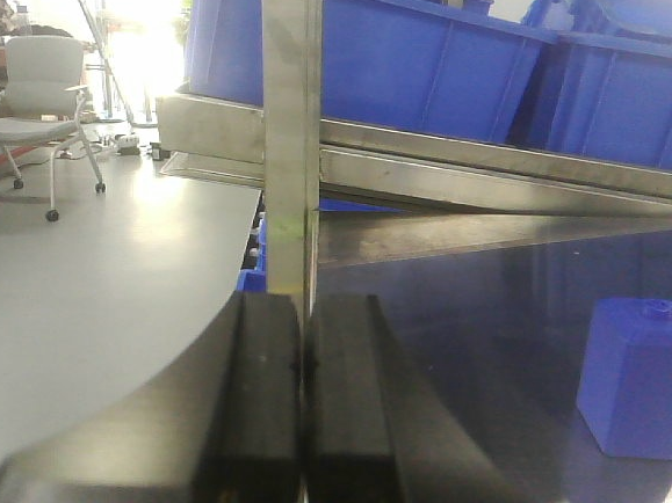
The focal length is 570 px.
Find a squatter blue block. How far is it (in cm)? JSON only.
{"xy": [623, 399], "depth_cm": 28.6}
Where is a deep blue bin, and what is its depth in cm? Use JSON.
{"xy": [604, 92], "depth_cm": 69.8}
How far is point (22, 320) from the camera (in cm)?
176.3
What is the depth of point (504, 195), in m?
0.67
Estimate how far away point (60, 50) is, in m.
2.77
